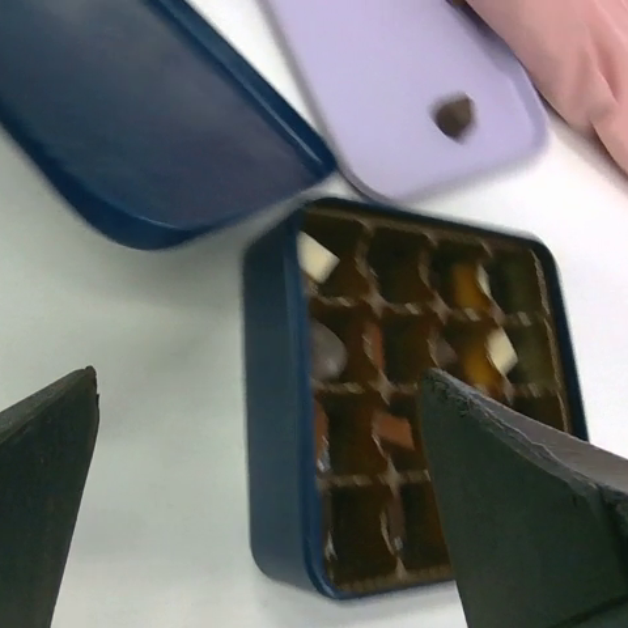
**Question:** If the robot picked up the lilac tray seen at 389,55, which way would it have to carry it in the image to reach the blue box seen at 343,513, down or up?
**Answer:** down

**Question:** How should the gripper move sideways to get away from the lilac tray seen at 389,55: to the left or to the right?
**Answer:** left

**Question:** Which way along the left-right axis of the frame is the hand from the blue box seen at 343,513?
**Answer:** left

**Question:** If someone dragged the blue box seen at 343,513 to the lilac tray seen at 389,55, would that drag bring the object closer to the camera or farther from it?
**Answer:** farther

